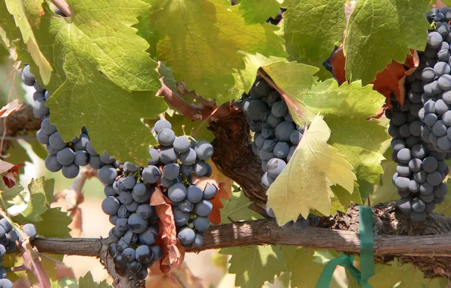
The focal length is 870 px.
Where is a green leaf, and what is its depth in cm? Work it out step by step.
Position in the image: (353, 126)
Edges: (331, 79), (378, 180)
Apparent size = √((378 - 331)² + (180 - 79)²) = 111 px
True size ≈ 10.3 cm
Depth = focal length · true size / apparent size = 870 · 10.3 / 111 = 80.7 cm
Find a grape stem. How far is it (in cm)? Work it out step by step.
Position in the image: (283, 95)
Edges: (258, 70), (309, 122)
Apparent size = √((309 - 258)² + (122 - 70)²) = 73 px
True size ≈ 6.7 cm
Depth = focal length · true size / apparent size = 870 · 6.7 / 73 = 79.8 cm
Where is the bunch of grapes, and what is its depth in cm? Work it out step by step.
Position in the image: (139, 195)
Edges: (116, 270), (191, 139)
Apparent size = √((191 - 116)² + (270 - 139)²) = 151 px
True size ≈ 14.1 cm
Depth = focal length · true size / apparent size = 870 · 14.1 / 151 = 81.2 cm
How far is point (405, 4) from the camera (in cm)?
81.5
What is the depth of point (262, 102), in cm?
82.3
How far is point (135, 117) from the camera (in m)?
0.766
